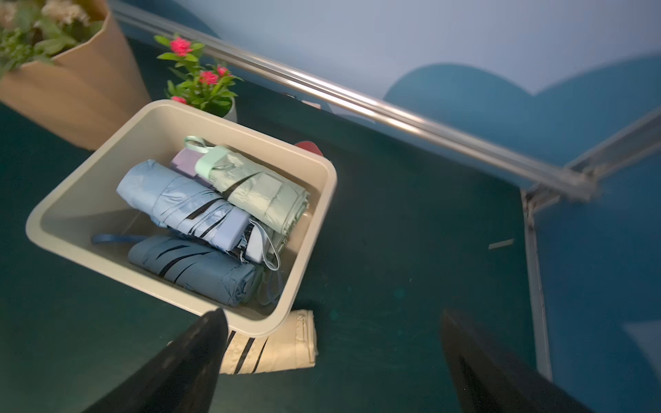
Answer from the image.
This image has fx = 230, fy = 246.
range to the darker blue umbrella seen at (193, 266) from gripper tips - 11 inches
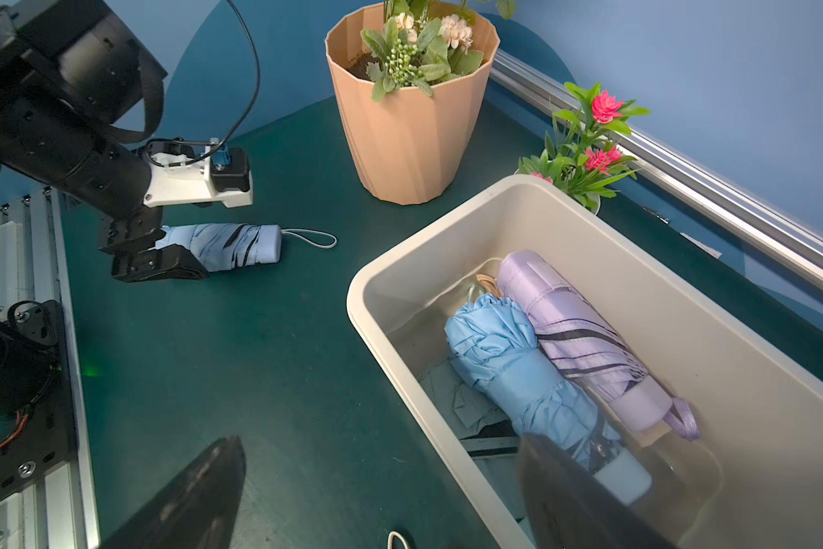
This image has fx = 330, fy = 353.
range to the blue umbrella seen at (509, 372) from gripper tips - 8 inches
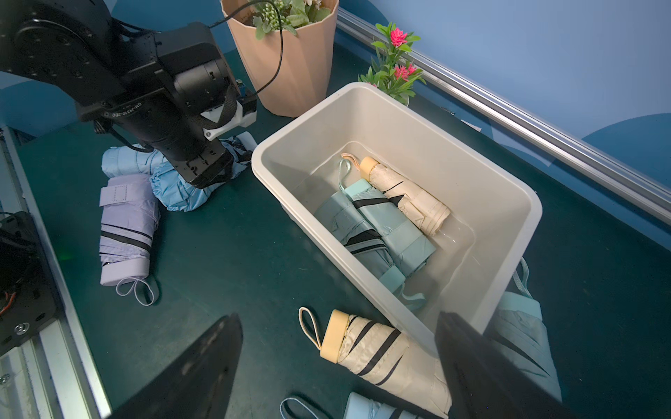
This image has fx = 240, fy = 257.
range to the cream folded umbrella seen at (406, 196) from gripper tips - 12 inches
